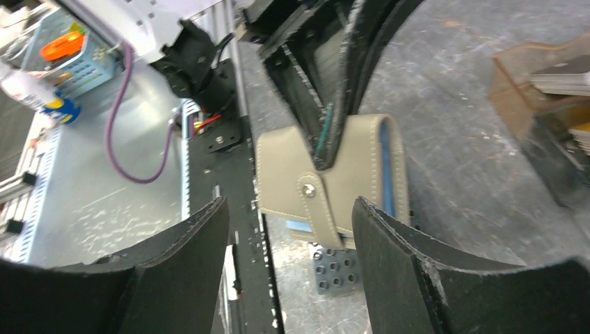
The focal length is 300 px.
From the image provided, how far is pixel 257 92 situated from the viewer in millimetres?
517

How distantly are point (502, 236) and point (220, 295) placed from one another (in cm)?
32.4

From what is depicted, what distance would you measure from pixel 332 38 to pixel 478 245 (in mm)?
262

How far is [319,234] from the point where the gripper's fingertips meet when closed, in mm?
64

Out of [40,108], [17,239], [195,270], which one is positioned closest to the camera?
[195,270]

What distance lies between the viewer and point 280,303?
1.151 ft

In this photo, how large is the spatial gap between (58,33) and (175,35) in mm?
678

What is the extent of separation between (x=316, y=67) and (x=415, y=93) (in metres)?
0.272

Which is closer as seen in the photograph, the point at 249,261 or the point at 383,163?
the point at 383,163

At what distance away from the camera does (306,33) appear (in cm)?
17.4

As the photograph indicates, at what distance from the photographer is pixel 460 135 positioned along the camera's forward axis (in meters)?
0.359

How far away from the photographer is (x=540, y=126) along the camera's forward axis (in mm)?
273

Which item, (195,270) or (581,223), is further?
(581,223)

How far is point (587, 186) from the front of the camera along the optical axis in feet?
0.793

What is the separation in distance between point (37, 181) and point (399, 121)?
0.737 meters

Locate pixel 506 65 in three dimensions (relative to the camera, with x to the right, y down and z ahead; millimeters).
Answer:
(236, -114, 329)

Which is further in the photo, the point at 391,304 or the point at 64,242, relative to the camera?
the point at 64,242

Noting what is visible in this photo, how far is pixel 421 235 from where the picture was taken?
0.095 m

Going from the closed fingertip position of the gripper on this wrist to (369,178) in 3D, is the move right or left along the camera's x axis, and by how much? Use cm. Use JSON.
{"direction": "right", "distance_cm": 4.5}

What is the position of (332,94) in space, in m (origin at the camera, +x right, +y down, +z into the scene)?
(0.023, -0.044, 0.178)

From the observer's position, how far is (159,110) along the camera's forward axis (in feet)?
1.950

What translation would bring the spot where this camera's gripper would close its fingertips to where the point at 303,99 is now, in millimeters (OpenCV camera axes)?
(8, -60, 43)

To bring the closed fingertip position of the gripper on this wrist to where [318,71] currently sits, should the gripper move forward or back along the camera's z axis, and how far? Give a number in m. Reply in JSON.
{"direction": "forward", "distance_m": 0.033}

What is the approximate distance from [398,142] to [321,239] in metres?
0.083

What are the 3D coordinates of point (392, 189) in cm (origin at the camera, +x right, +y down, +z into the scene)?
(5.6, 1.2, 17.2)

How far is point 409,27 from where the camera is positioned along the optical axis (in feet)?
1.502

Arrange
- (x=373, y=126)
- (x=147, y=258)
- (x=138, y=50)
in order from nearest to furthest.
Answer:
(x=147, y=258), (x=373, y=126), (x=138, y=50)
